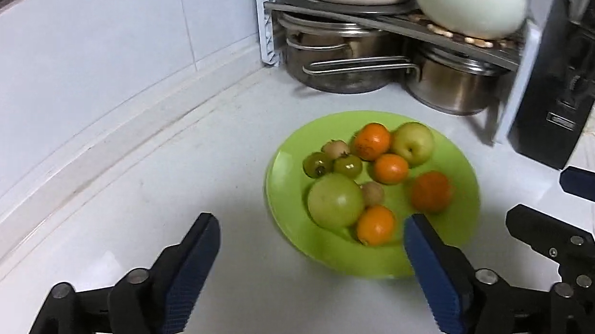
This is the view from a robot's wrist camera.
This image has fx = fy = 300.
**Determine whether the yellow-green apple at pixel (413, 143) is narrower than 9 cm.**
yes

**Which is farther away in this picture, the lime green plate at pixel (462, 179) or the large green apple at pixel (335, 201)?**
the lime green plate

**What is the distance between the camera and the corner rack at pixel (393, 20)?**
35.0 cm

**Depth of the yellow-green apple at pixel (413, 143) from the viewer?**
29.8 cm

